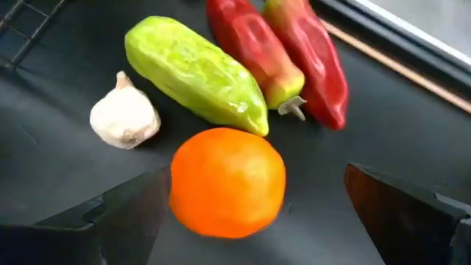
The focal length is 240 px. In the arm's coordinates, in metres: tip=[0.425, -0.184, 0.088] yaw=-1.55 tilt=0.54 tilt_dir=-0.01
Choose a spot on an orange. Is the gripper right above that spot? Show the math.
Orange: pixel (229, 182)
Going straight down, the gripper lands at: (257, 174)
Error right in the image ≈ -0.015 m
Error up in the image ≈ -0.005 m
Image right, in the arm's axes = (cos(yaw), sin(yaw)) = (cos(-1.55), sin(-1.55)) = (0.021, -1.000)
Image up, in the arm's axes = (-sin(yaw), cos(yaw)) = (1.000, 0.021)
Move = error right × image right + error up × image up = -0.015 × (0.021, -1.000) + (-0.005) × (1.000, 0.021) = (-0.005, 0.015) m
New position = tip + move = (0.425, -0.184) + (-0.005, 0.015) = (0.420, -0.169) m
Length of the move = √((-0.005)² + 0.015²) = 0.016 m
Lined up (within 0.02 m)? 0.016 < 0.02, so yes
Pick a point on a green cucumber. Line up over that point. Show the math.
Green cucumber: pixel (196, 73)
Going straight down, the gripper lands at: (257, 174)
Error right in the image ≈ -0.040 m
Error up in the image ≈ 0.068 m
Image right, in the arm's axes = (cos(yaw), sin(yaw)) = (cos(-1.55), sin(-1.55)) = (0.021, -1.000)
Image up, in the arm's axes = (-sin(yaw), cos(yaw)) = (1.000, 0.021)
Move = error right × image right + error up × image up = -0.040 × (0.021, -1.000) + 0.068 × (1.000, 0.021) = (0.067, 0.041) m
New position = tip + move = (0.425, -0.184) + (0.067, 0.041) = (0.492, -0.143) m
Length of the move = √(0.067² + 0.041²) = 0.079 m
Lined up before moving (within 0.02 m)? 0.079 ≥ 0.02, so no
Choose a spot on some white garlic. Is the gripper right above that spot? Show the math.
White garlic: pixel (126, 116)
Going straight down, the gripper lands at: (257, 174)
Error right in the image ≈ -0.088 m
Error up in the image ≈ 0.040 m
Image right, in the arm's axes = (cos(yaw), sin(yaw)) = (cos(-1.55), sin(-1.55)) = (0.021, -1.000)
Image up, in the arm's axes = (-sin(yaw), cos(yaw)) = (1.000, 0.021)
Move = error right × image right + error up × image up = -0.088 × (0.021, -1.000) + 0.040 × (1.000, 0.021) = (0.038, 0.089) m
New position = tip + move = (0.425, -0.184) + (0.038, 0.089) = (0.463, -0.095) m
Length of the move = √(0.038² + 0.089²) = 0.097 m
Lined up (within 0.02 m)? 0.097 ≥ 0.02, so no
